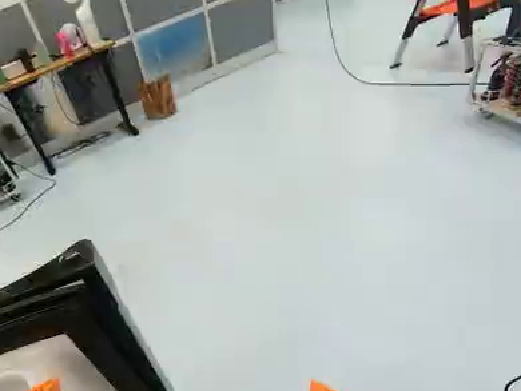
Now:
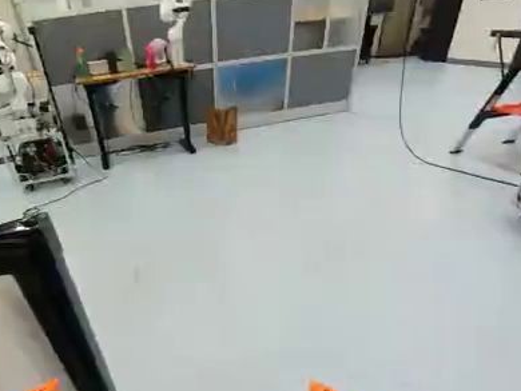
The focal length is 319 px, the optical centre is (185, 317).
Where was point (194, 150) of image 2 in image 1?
[136, 131]
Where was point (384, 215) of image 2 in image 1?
[347, 147]
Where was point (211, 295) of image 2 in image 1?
[205, 273]
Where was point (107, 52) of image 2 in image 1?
[18, 51]
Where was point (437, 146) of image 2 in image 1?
[376, 64]
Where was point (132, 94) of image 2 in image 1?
[57, 88]
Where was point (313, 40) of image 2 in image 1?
out of view
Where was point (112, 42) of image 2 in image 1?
[20, 39]
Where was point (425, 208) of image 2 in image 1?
[385, 129]
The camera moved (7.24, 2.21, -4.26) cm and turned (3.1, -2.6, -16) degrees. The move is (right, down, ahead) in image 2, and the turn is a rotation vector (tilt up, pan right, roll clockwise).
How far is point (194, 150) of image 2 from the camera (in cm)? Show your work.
In image 1: (136, 131)
Lens distortion: small
With the camera's turn undone = (136, 131) rotated by (-3.1, 2.6, 16) degrees = (201, 150)
Parallax in x = 201 - 194 = 7 px, too small to triangulate
Estimated depth ≈ 317.4 cm
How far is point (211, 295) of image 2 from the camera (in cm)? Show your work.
In image 1: (205, 273)
Lens distortion: small
With the camera's turn undone = (205, 273) rotated by (-3.1, 2.6, 16) degrees = (228, 299)
Parallax in x = 228 - 211 = 17 px
Pixels from centre = 228 - 185 = 43 px
Depth = (focal length × move right - pixels from centre × move ahead) / parallax = (319 × 7.24 - 43 × (-4.26)) / 17 = (2309.56 - (-183.18)) / 17 = 2492.74 / 17 = 146.6 cm
